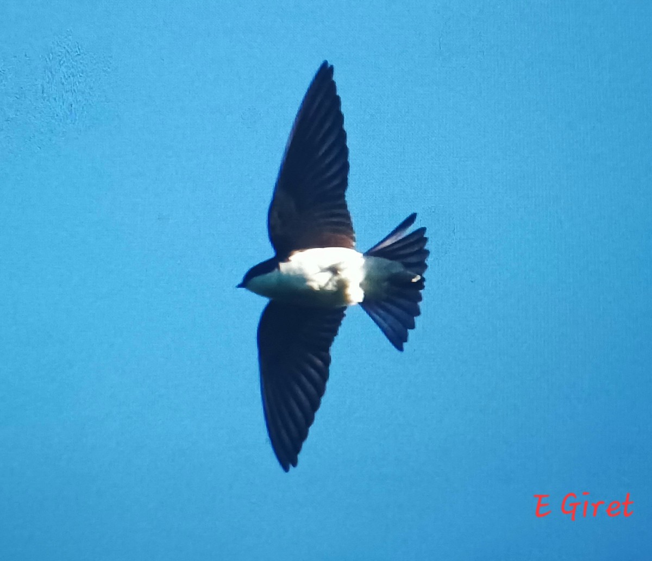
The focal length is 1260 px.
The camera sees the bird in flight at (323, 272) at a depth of 81.7 cm.
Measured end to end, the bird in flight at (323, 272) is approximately 26.2 cm.
